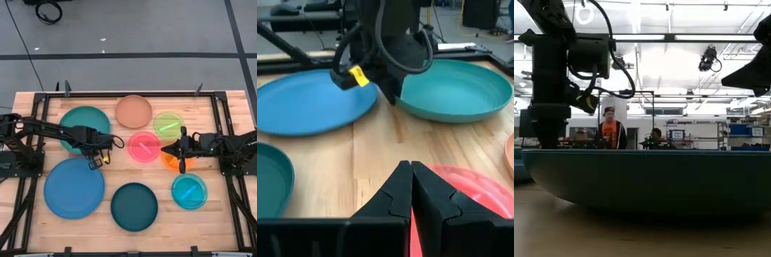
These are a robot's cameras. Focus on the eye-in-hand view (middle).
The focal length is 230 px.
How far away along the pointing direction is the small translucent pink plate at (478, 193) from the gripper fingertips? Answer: Approximately 14 centimetres
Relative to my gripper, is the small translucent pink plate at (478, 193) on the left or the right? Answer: Right
